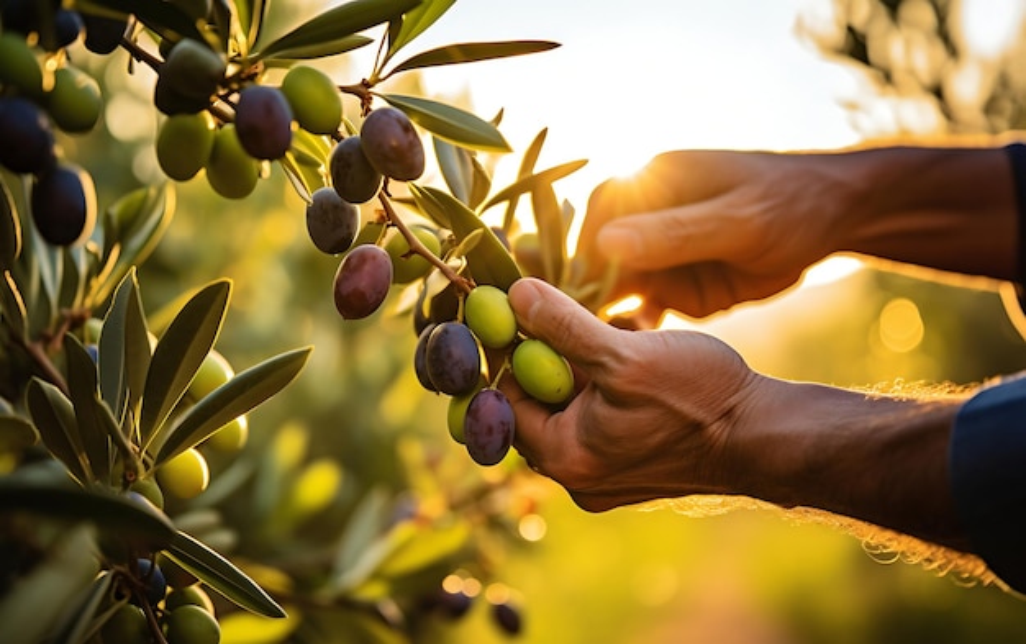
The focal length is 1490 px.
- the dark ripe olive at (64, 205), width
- 0.7 inches
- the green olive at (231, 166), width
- 0.6 inches
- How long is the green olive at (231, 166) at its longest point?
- 0.9 inches
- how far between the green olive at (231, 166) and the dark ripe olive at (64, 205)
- 2.7 inches
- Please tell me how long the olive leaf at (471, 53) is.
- 2.2 inches
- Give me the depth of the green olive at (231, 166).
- 18.5 inches
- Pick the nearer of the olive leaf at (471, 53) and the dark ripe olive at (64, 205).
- the dark ripe olive
